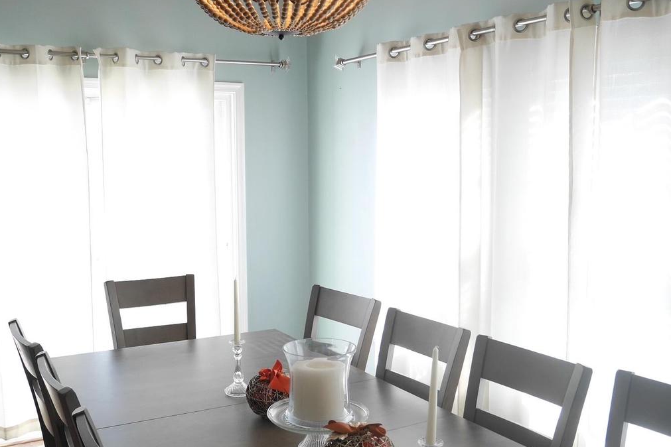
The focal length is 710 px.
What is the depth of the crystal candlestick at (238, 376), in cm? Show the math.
Opposite edges: (242, 340), (234, 398)
Actual span ≈ 21.5 cm
Apparent span = √((242 − 234)² + (398 − 340)²) = 59 px
Distance from the camera = focal length × actual span ÷ apparent span = 710 × 21.5 ÷ 59 = 258.7 cm
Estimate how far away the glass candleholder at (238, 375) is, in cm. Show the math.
Opposite edges: (242, 340), (234, 398)
Actual span ≈ 21.5 cm
Apparent span = √((242 − 234)² + (398 − 340)²) = 59 px
Distance from the camera = focal length × actual span ÷ apparent span = 710 × 21.5 ÷ 59 = 258.7 cm
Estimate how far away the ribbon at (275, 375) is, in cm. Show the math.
Opposite edges: (270, 367), (287, 395)
Actual span ≈ 10.6 cm
Apparent span = √((287 − 270)² + (395 − 367)²) = 33 px
Distance from the camera = focal length × actual span ÷ apparent span = 710 × 10.6 ÷ 33 = 228.1 cm
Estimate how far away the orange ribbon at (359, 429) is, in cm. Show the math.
Opposite edges: (325, 427), (386, 430)
Actual span ≈ 15.7 cm
Apparent span = √((386 − 325)² + (430 − 427)²) = 61 px
Distance from the camera = focal length × actual span ÷ apparent span = 710 × 15.7 ÷ 61 = 182.7 cm
